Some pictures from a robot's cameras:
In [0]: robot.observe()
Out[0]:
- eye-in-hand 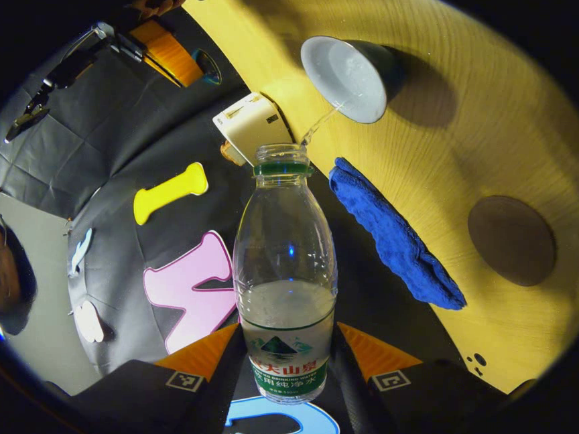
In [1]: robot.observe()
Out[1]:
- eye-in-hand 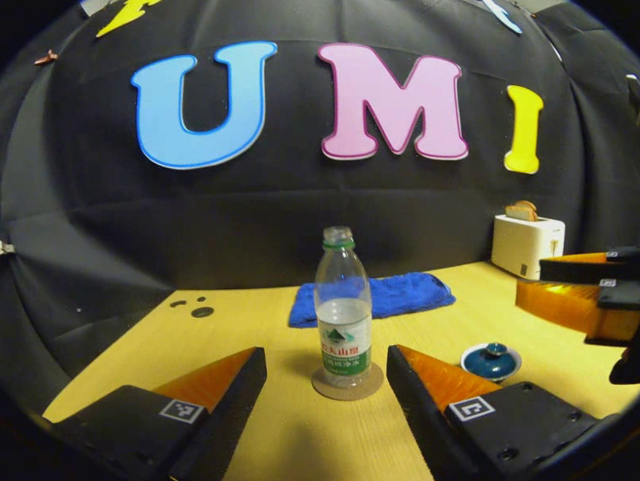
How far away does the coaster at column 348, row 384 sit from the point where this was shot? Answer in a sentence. It's 266 millimetres away.
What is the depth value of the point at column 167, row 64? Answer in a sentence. Its depth is about 356 millimetres.
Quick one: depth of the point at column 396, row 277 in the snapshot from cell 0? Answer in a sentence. It's about 391 millimetres away.
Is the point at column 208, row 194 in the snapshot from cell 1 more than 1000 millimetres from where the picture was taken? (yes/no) No.
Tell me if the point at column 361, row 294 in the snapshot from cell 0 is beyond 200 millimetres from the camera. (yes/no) Yes.
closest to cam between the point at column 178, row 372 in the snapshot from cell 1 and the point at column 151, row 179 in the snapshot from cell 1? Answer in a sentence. The point at column 178, row 372 in the snapshot from cell 1 is nearer.
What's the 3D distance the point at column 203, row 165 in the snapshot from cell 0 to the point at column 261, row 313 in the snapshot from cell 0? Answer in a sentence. It comes to 660 millimetres.
